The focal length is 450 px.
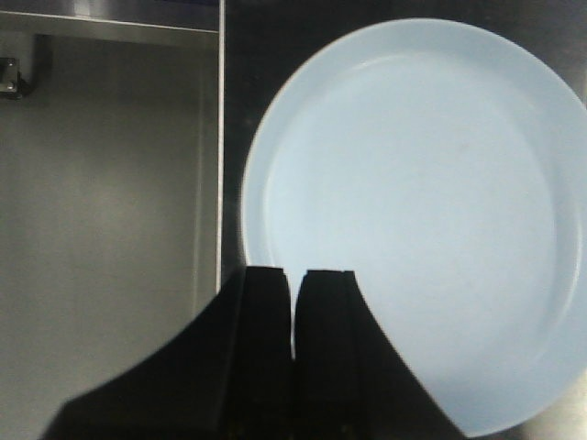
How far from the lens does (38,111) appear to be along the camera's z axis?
3.326ft

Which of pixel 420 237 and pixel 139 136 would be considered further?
pixel 139 136

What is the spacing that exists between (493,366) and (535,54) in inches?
6.46

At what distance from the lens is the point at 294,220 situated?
211mm

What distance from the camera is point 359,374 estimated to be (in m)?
0.08

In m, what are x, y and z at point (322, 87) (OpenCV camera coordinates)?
(0.019, -0.055, 0.218)

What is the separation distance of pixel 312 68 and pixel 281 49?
25 millimetres

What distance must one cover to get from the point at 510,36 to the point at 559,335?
15.7cm

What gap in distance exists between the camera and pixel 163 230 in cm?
99.8

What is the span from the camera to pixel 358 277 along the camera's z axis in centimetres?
21.2

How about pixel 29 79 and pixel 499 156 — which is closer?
pixel 499 156

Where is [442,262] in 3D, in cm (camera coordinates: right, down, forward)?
(7.7, 3.0, 21.9)

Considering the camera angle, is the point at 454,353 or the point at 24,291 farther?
the point at 24,291

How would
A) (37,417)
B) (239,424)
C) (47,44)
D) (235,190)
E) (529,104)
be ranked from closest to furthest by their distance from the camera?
(239,424) < (235,190) < (529,104) < (37,417) < (47,44)

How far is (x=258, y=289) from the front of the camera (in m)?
0.10

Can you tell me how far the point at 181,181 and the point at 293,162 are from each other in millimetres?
832

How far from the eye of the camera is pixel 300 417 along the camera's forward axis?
2.76 inches

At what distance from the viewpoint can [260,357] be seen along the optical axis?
83mm

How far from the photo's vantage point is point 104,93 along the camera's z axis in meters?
1.02

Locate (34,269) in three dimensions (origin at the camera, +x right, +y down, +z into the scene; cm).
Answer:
(-54.0, 14.9, 98.9)

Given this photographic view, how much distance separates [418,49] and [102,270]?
3.008 feet

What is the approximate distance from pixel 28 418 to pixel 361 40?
1.08 metres

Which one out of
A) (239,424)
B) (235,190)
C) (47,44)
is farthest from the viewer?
(47,44)
